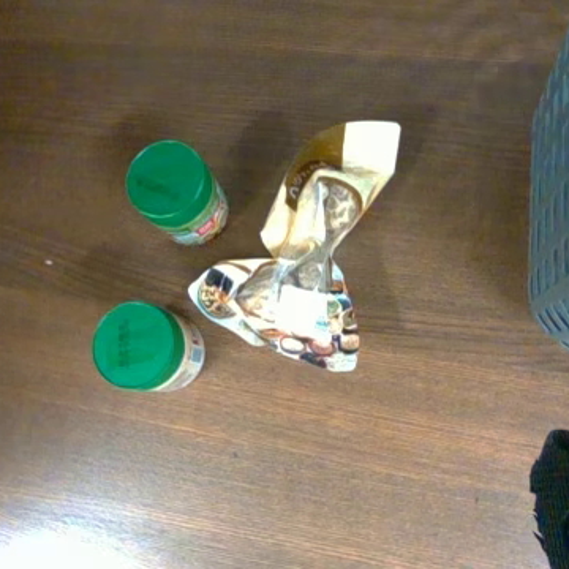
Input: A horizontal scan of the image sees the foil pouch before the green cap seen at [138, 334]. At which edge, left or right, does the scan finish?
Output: left
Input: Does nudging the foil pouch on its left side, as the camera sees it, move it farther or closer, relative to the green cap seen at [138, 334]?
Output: farther
